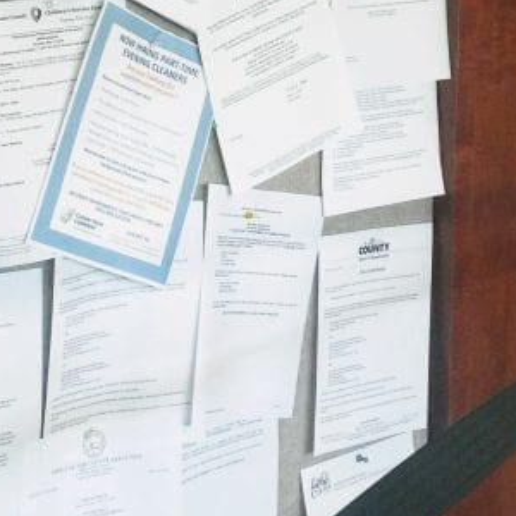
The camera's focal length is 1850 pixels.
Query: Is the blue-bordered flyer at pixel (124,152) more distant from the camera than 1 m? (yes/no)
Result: Yes.
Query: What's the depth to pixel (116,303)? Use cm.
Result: Approx. 198.0 cm.
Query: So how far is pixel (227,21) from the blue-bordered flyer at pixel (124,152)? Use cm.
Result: Approx. 18.6 cm.
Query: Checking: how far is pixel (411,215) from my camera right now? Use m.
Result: Approx. 2.211 m.
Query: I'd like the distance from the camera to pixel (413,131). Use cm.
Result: Approx. 218.6 cm.
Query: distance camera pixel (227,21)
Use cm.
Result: Approx. 201.5 cm.
